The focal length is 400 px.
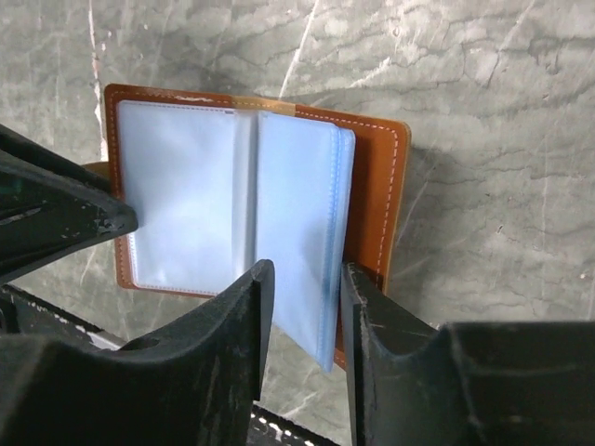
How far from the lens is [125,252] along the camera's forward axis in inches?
8.26

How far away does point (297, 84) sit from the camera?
176 mm

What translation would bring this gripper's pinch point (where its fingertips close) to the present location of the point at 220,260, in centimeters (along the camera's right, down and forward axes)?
(-4.1, 0.1, 5.3)

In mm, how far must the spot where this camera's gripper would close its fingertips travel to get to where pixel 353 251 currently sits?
19

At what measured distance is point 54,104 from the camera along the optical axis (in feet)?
0.878

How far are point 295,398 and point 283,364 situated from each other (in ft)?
0.067

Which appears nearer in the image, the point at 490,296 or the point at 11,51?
the point at 490,296

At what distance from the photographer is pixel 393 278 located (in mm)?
175

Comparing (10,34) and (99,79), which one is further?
(10,34)

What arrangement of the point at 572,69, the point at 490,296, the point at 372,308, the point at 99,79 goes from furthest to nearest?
1. the point at 99,79
2. the point at 490,296
3. the point at 572,69
4. the point at 372,308

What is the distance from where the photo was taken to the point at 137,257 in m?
0.209

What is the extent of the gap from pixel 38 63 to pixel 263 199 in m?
0.195

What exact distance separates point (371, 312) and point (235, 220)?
4.40 inches

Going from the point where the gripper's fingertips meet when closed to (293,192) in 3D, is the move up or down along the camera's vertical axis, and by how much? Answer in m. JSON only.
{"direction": "up", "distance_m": 0.030}

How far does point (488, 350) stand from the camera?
0.103 feet

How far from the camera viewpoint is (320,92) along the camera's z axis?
0.563 feet

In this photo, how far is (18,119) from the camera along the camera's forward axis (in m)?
0.292

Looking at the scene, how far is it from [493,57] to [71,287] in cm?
31.7

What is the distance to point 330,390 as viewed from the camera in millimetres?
210

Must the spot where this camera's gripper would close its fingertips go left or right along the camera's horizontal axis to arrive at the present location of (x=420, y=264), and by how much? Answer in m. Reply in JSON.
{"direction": "right", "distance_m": 0.048}

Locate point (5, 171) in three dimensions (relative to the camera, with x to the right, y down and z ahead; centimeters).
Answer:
(-10.9, -1.9, 15.6)

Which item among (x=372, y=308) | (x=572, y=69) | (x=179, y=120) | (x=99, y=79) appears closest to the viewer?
(x=372, y=308)

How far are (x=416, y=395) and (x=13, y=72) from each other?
0.336 meters

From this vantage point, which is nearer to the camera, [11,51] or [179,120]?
[179,120]

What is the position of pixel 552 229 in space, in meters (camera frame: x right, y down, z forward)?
(0.092, 0.003, 0.139)

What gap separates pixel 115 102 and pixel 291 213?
0.095 m

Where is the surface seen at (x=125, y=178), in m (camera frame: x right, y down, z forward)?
(-0.081, -0.021, 0.195)
